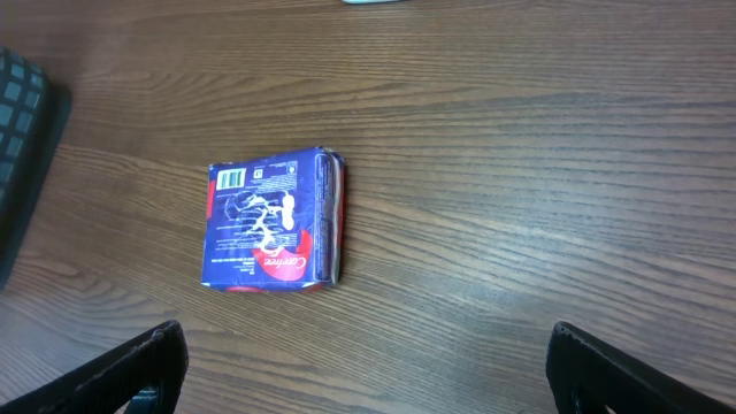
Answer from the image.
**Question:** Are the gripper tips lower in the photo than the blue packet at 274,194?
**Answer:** Yes.

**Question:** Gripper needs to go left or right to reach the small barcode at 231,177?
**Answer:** Left.

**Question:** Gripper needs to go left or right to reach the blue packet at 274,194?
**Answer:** Left.

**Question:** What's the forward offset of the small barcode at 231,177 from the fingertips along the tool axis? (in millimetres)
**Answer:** 254 millimetres.

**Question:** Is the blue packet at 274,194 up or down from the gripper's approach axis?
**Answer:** Down.

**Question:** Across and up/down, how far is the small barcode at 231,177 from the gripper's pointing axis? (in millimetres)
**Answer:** 126 millimetres to the left / 50 millimetres down.

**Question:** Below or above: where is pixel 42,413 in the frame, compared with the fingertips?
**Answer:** Below.

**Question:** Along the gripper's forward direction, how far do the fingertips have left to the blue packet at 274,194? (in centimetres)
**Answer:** 22.7 centimetres.

